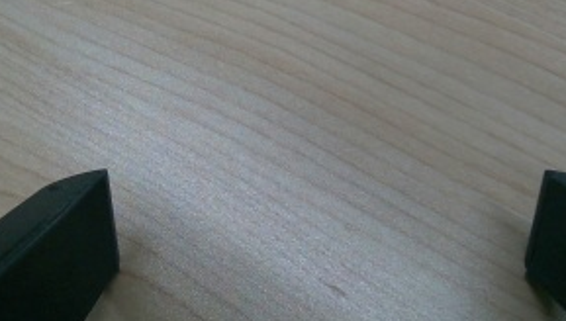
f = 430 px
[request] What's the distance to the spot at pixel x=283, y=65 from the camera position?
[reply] 0.122 metres
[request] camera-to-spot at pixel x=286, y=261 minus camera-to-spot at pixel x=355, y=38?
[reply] -0.029 metres
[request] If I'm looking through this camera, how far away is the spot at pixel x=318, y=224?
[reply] 0.101 metres
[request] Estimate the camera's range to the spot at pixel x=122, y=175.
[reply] 0.107 metres
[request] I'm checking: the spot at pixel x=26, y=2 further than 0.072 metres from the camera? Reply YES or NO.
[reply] YES
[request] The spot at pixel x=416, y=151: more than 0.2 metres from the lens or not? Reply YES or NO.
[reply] NO
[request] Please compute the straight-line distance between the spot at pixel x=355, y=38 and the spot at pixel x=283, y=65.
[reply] 0.024 metres
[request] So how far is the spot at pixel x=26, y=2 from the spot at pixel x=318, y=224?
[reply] 0.115 metres
